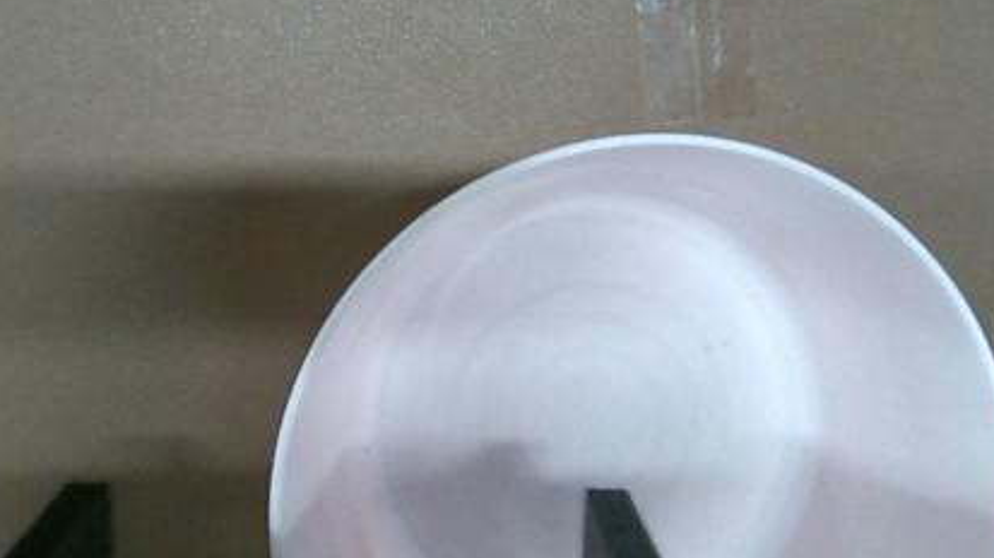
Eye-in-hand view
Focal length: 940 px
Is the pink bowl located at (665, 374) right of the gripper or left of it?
Right
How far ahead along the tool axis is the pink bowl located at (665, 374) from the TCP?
0.018m
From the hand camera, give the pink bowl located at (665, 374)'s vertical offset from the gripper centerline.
Up by 0.020m
